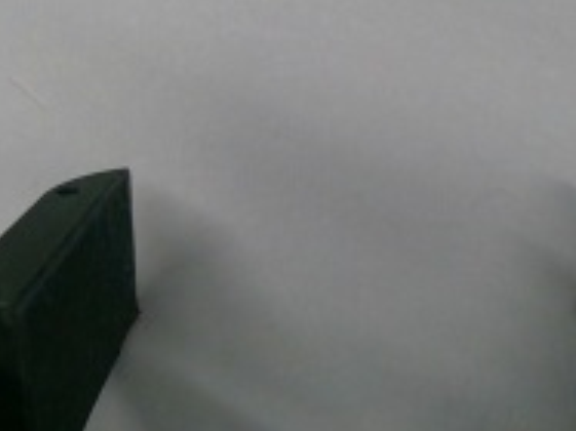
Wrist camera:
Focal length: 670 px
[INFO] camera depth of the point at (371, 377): 9.9 cm
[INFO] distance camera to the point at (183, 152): 11.6 cm
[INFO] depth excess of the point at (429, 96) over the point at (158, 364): 2.0 cm
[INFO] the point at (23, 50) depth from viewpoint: 12.7 cm
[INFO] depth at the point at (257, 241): 10.9 cm
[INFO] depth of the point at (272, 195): 11.2 cm
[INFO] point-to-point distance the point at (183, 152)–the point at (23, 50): 4.0 cm
